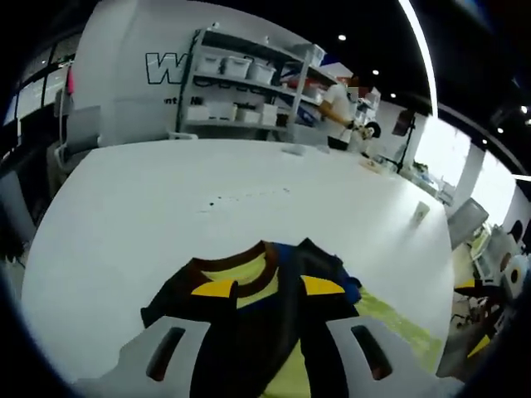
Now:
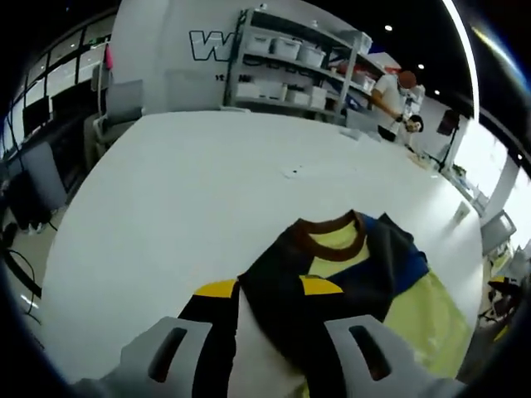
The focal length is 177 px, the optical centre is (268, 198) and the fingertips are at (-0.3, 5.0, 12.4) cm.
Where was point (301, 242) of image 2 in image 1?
[196, 280]
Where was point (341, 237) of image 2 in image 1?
[246, 271]
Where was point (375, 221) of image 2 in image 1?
[293, 249]
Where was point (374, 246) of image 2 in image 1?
[286, 279]
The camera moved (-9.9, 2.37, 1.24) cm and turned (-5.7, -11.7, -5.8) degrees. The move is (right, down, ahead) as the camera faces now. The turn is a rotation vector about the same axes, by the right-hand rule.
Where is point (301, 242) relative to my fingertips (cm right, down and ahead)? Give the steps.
Match in image 1: (196, 280)
Lens distortion: too large to triangulate
Depth by eye ≈ 20.8 cm
Right of the camera ≈ 4.0 cm
Down from the camera ≈ 5.3 cm
From the fingertips = (right, down, depth) − fingertips = (4.0, 5.3, 20.8) − (-0.3, 5.0, 12.4) = (4.3, 0.3, 8.4) cm
Between the fingers? no
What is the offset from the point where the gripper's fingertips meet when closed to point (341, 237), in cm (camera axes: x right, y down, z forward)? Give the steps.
Match in image 1: (246, 271)
Lens distortion: too large to triangulate
Depth by eye ≈ 24.0 cm
Right of the camera ≈ 10.7 cm
Down from the camera ≈ 5.7 cm
From the fingertips = (right, down, depth) − fingertips = (10.7, 5.7, 24.0) − (-0.3, 5.0, 12.4) = (11.0, 0.7, 11.6) cm
Between the fingers? no
